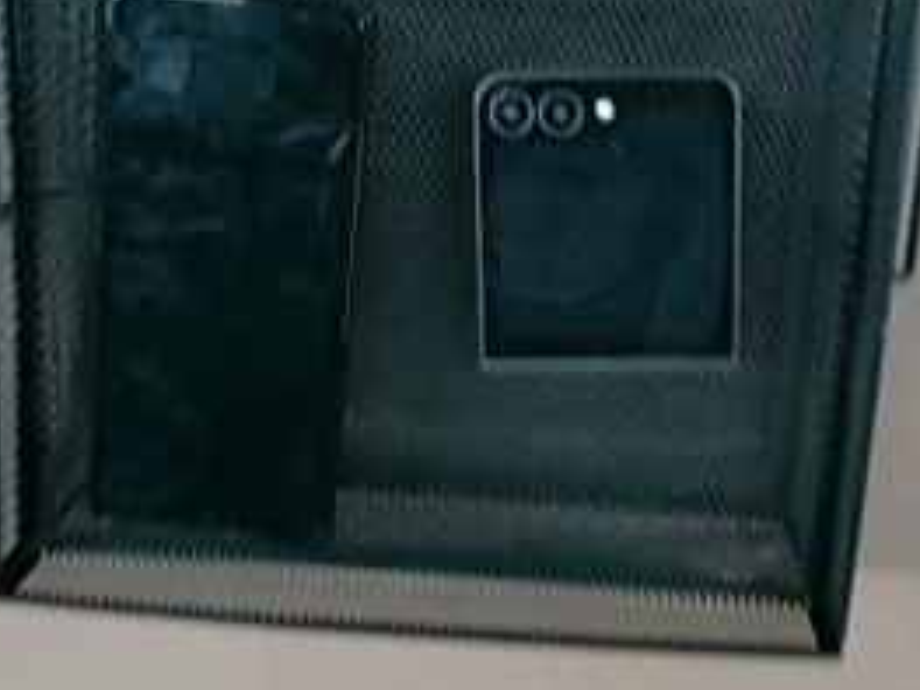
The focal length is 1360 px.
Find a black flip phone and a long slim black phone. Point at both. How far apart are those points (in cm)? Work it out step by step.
Black flip phone: at (603, 169), depth ~ 36.7 cm
Long slim black phone: at (236, 92), depth ~ 36.6 cm
Gap across the image ~ 10.1 cm
Depth gap = 36.7 - 36.6 = 0.1 cm
Straight-line distance = sqrt(gap across the image**2 + depth gap**2) = sqrt(10.1**2 + 0.1**2) = 10.1 cm
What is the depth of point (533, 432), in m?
0.52
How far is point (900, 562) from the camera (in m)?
0.54
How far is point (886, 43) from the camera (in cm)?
36.5
